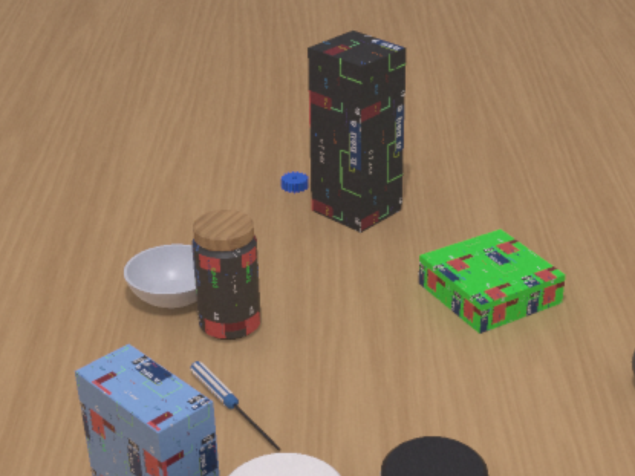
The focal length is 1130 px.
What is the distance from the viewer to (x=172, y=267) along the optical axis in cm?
118.1

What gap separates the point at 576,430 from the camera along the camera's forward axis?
96.3cm

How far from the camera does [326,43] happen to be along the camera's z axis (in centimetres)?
121.5

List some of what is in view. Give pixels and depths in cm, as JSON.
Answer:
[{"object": "box", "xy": [491, 280], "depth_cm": 110.7}]

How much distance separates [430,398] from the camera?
1006mm

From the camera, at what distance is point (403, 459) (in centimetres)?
88.5

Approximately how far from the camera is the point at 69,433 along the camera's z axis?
976 mm

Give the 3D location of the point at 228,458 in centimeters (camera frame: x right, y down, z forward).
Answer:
(-7.4, 18.4, 94.4)

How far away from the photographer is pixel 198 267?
1.055m

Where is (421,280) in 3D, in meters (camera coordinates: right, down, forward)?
(0.107, 0.044, 1.162)

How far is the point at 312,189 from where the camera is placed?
1.289 metres
